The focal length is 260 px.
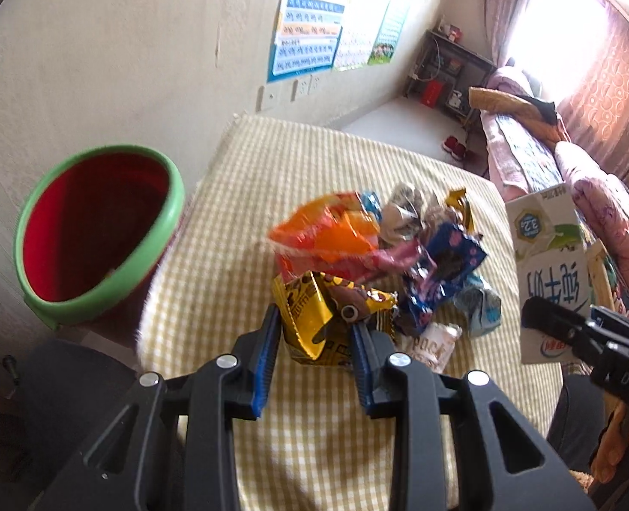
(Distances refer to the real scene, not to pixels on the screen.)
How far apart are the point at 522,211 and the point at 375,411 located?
156 millimetres

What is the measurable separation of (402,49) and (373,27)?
662 millimetres

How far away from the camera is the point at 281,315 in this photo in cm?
10.5

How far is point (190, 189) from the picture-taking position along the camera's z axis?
666mm

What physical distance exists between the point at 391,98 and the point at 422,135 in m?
0.530

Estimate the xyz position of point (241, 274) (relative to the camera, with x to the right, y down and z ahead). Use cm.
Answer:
(-6.9, 1.8, 24.0)

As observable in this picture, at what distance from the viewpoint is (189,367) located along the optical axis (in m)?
0.182

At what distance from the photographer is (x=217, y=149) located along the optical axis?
0.342 meters

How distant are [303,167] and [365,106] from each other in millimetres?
1416

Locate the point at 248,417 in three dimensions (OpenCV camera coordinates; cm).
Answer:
(-1.9, 4.8, 6.6)

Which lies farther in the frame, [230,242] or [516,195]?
[516,195]

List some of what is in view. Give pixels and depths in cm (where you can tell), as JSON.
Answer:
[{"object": "carton", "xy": [547, 268]}, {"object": "dark seat", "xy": [72, 386]}, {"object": "wooden chair", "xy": [598, 268]}, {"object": "crumpled yellow snack wrapper", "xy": [317, 315], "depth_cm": 10.0}]

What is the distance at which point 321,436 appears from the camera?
175 millimetres

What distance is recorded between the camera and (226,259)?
247mm

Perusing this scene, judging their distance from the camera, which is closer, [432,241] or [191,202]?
[432,241]

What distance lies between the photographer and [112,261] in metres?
0.373

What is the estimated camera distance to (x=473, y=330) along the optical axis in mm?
234
